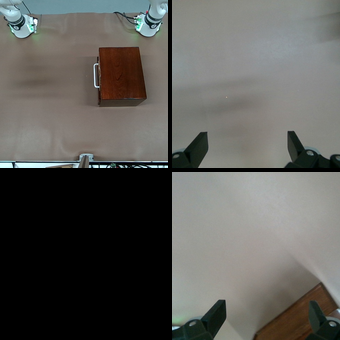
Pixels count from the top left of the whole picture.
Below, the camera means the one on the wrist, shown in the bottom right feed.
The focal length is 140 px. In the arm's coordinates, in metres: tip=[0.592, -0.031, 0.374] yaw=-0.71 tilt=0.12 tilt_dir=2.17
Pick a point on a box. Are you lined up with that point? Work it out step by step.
Box: pixel (300, 320)
Where the gripper would land: (284, 264)
Gap right in the picture ≈ 0.052 m
Gap up in the picture ≈ -0.141 m
Picture right, in the arm's axes = (cos(yaw), sin(yaw)) = (cos(-0.71), sin(-0.71)) = (0.758, -0.652)
Picture up, in the arm's axes = (-sin(yaw), cos(yaw)) = (0.652, 0.758)
Move = gap right * picture right + gap up * picture up = 0.052 * (0.758, -0.652) + (-0.141) * (0.652, 0.758) = (-0.053, -0.141) m
New position = tip + move = (0.592, -0.031) + (-0.053, -0.141) = (0.539, -0.172) m
Distance to move = sqrt((-0.053)^2 + (-0.141)^2) = 0.151 m
Lined up (within 0.02 m)? 0.151 >= 0.02, so no
